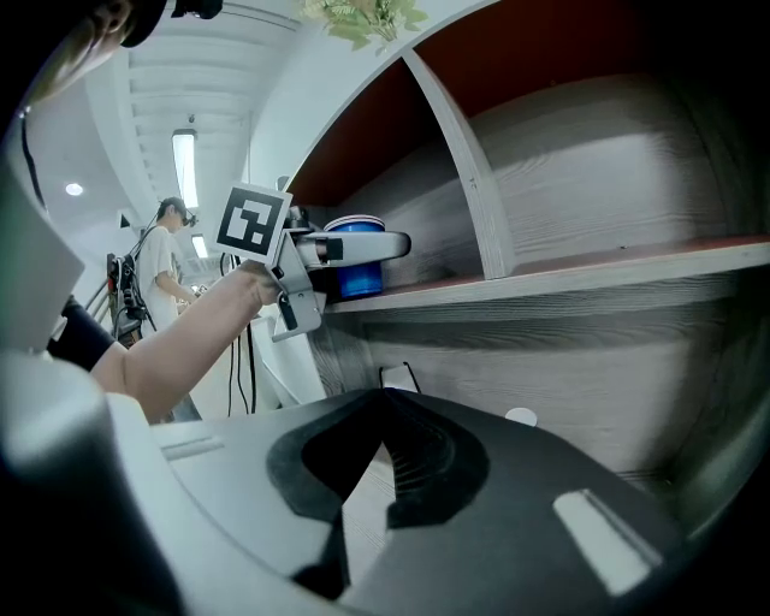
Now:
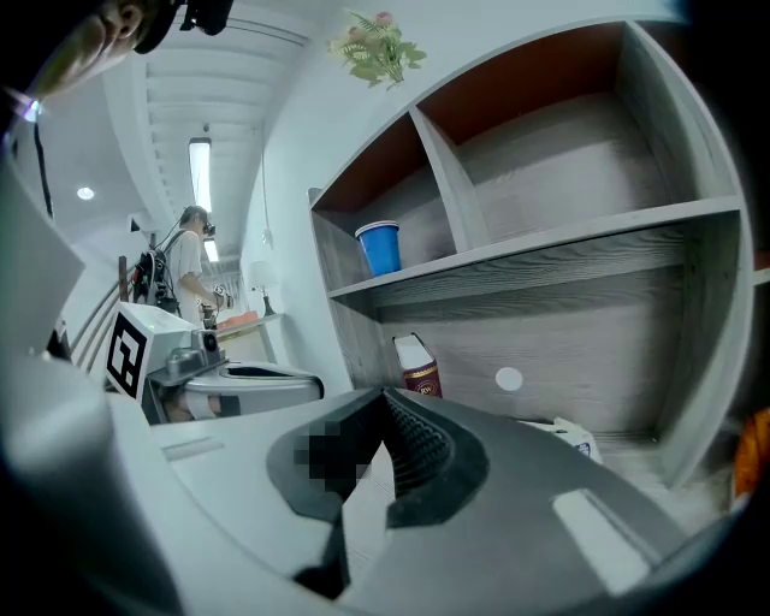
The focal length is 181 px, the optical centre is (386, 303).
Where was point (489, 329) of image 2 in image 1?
[501, 362]
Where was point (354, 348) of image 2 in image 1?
[334, 373]
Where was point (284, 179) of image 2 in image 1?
[267, 171]
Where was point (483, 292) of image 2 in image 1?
[498, 318]
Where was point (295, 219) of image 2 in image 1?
hidden
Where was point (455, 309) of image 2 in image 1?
[459, 335]
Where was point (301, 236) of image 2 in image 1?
hidden
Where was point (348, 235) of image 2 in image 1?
hidden
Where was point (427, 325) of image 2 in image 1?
[425, 350]
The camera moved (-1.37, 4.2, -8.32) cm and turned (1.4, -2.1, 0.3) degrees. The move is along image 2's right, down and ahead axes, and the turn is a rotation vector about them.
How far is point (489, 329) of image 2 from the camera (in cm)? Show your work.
Same point in image 1: (501, 362)
Lens distortion: too large to triangulate
Estimated depth ~ 30.2 cm
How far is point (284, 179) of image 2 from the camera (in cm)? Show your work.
Same point in image 1: (267, 171)
Lens distortion: too large to triangulate
Estimated depth ~ 84.4 cm
